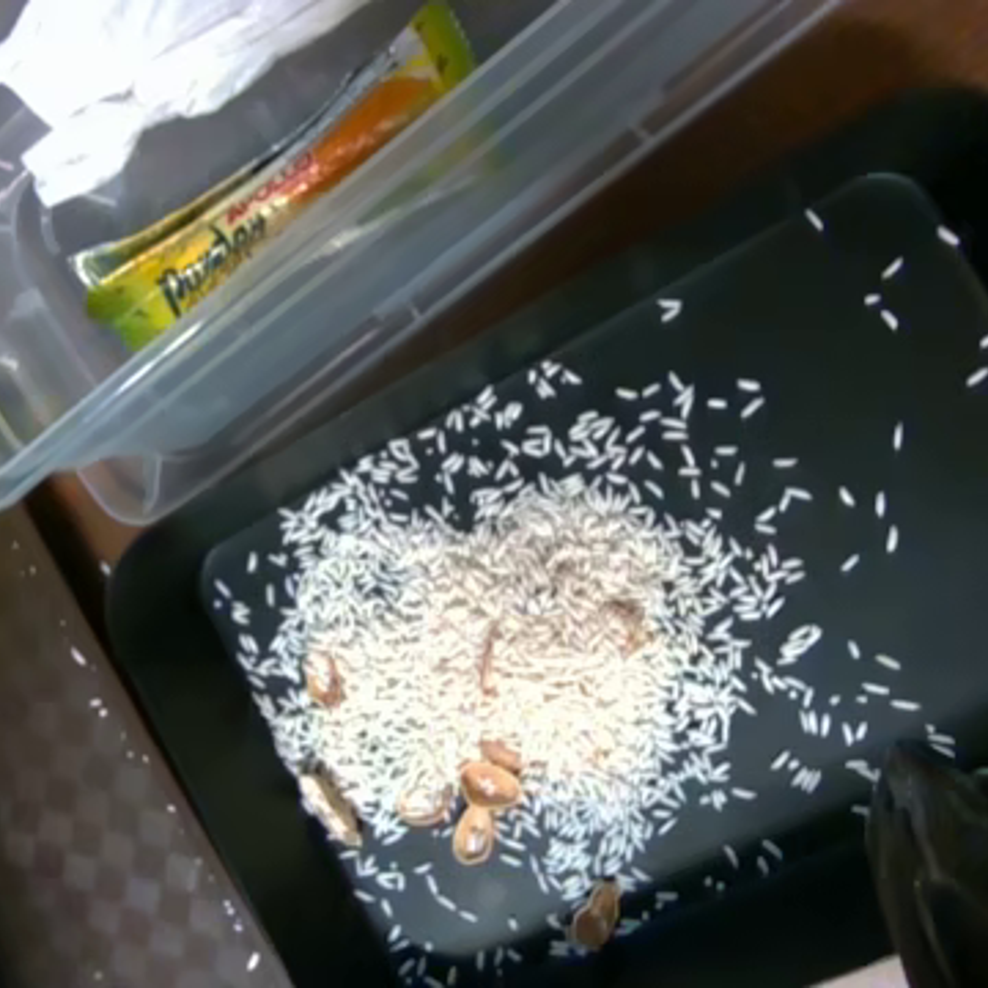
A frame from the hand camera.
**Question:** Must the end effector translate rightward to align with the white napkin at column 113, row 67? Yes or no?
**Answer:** No

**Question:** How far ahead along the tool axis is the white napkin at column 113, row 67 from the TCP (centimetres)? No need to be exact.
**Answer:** Approximately 22 cm

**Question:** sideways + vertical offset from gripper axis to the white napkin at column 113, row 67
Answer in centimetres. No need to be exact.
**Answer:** 9 cm left, 8 cm up

